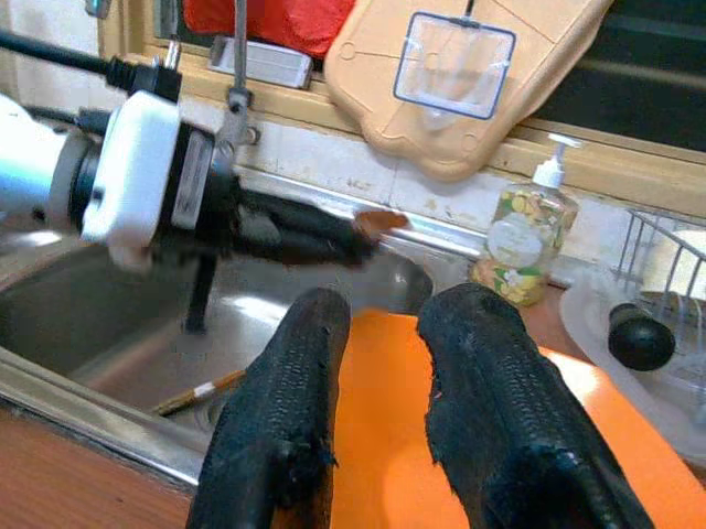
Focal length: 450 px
**Please report the distance between the lens and the surface at [266, 399]. Answer in millimeters. Just the number.**
63

**Depth of the surface at [92, 438] from the viewer? Answer in millimeters. Just the number.**
234

**In this picture, how far from the camera is the surface at [438, 289]? Answer in millimeters. Just the number.**
474

**From where this photo was taken, how far away is the surface at [472, 244]? Answer in millimeters. Just the number.**
594

**Does the surface at [646, 421] fall at a range of less than 90 millimeters from the camera? Return a boolean.**
false

**Based on this photo, what's the distance between the surface at [92, 438] and the surface at [438, 289]? Answer in millimeters. Just the number.**
337

**In three-dimensional space, how far apart are the surface at [344, 252] and the surface at [39, 497]? Answer in millimeters. Just the number.**
181

